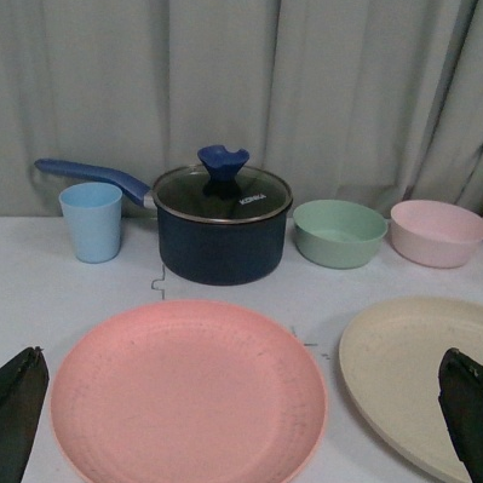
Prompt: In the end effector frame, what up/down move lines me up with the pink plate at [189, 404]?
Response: down by 25.4 centimetres

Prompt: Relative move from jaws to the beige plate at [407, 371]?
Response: right by 19.3 centimetres, then down by 24.9 centimetres, then forward by 25.1 centimetres

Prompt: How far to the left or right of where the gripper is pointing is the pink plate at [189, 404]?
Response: left by 0.8 centimetres

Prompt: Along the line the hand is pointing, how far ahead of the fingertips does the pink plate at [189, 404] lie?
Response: roughly 21.7 centimetres

